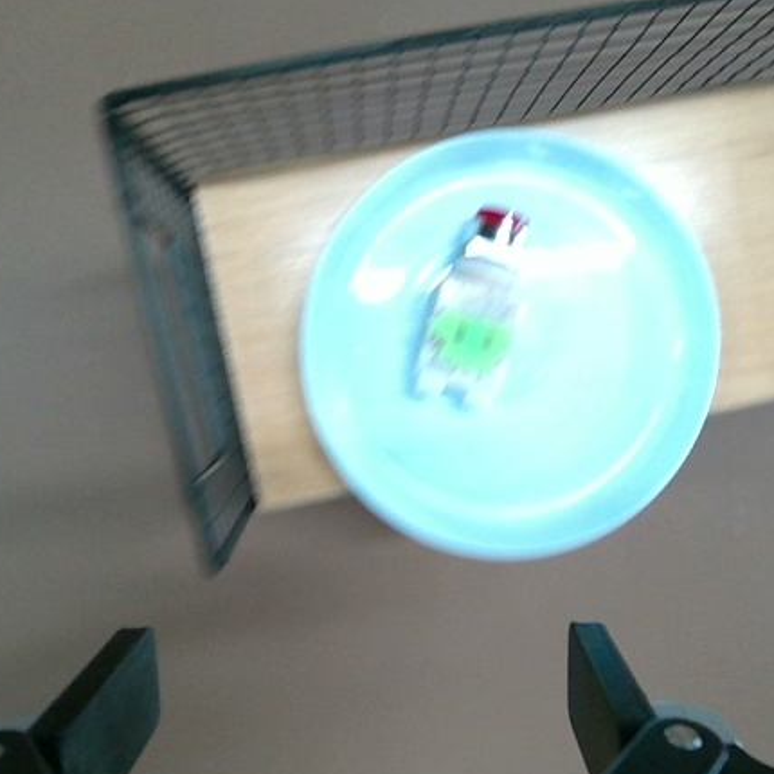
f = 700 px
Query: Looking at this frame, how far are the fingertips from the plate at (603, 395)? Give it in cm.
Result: about 19.0 cm
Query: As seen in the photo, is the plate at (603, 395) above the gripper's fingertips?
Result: yes
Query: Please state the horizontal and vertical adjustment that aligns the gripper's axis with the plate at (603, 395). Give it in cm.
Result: 9.8 cm right, then 4.0 cm up
